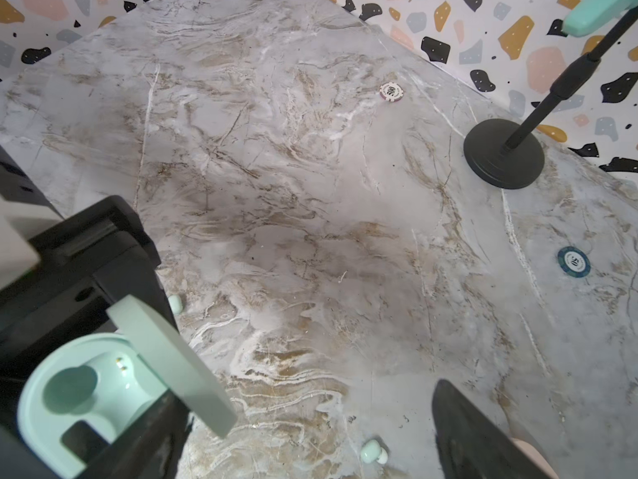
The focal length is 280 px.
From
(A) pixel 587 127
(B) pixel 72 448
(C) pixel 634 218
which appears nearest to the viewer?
(B) pixel 72 448

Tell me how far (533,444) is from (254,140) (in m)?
0.49

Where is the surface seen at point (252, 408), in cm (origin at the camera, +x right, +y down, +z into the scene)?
(-7.1, 16.9, 29.9)

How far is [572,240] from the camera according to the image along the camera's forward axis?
0.40m

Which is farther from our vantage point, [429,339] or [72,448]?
[429,339]

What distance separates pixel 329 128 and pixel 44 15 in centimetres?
55.7

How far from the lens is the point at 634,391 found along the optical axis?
329 millimetres

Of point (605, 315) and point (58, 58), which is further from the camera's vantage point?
point (58, 58)

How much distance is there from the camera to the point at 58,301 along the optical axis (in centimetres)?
10.6

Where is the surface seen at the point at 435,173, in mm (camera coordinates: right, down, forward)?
(174, -93, 424)

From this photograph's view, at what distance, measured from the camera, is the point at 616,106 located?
409 millimetres

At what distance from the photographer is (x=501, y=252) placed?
383 mm

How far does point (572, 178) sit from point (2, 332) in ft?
2.01

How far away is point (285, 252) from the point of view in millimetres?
365

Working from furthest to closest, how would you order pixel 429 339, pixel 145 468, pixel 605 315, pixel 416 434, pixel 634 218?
pixel 634 218 > pixel 605 315 > pixel 429 339 > pixel 416 434 > pixel 145 468

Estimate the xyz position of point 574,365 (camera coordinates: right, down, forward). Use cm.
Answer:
(29.7, 13.6, 33.5)

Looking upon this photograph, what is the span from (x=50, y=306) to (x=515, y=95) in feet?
2.07

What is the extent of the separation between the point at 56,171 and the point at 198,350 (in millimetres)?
326

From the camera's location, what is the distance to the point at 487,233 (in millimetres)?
392

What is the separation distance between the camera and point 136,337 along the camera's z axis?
86mm

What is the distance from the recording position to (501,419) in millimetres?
310

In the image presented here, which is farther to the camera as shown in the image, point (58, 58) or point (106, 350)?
point (58, 58)

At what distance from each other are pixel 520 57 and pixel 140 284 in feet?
1.92
